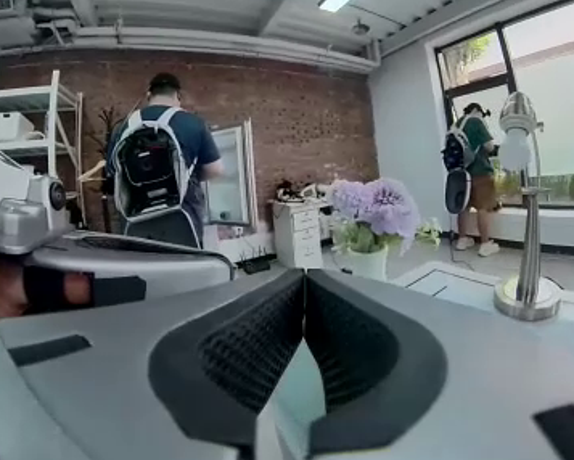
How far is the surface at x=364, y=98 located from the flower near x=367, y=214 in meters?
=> 3.60 metres.
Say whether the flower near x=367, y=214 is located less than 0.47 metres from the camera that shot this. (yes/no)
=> Yes.
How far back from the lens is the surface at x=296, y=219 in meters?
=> 2.43 metres.
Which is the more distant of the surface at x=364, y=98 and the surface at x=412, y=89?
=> The surface at x=364, y=98.
